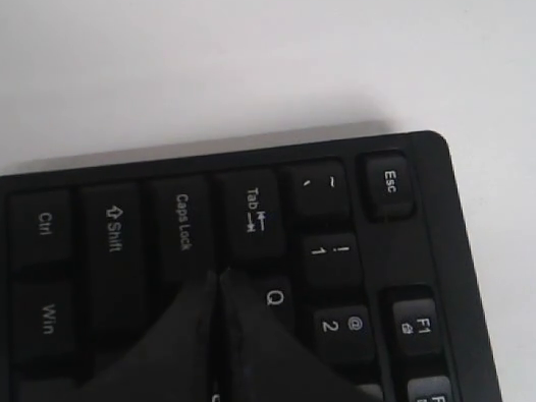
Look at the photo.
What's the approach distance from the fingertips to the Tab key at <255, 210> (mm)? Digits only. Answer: 25
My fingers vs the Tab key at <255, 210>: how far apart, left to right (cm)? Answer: right: 1.1
